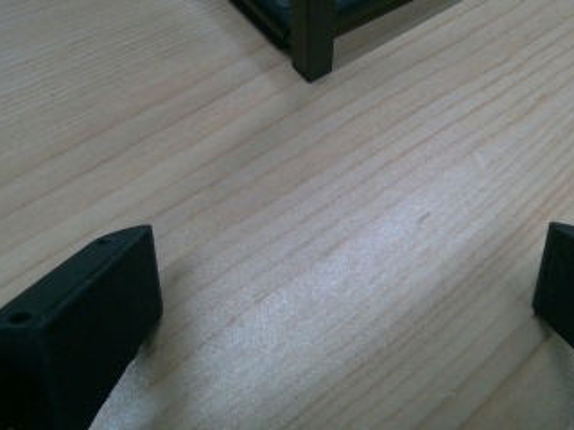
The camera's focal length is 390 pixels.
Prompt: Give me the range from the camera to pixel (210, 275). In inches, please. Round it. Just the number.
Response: 3

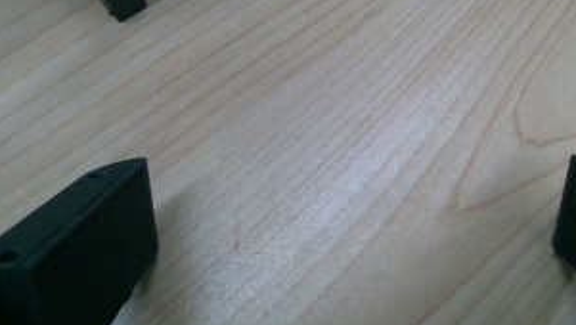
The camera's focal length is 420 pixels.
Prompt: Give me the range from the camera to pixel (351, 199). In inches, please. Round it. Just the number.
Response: 3

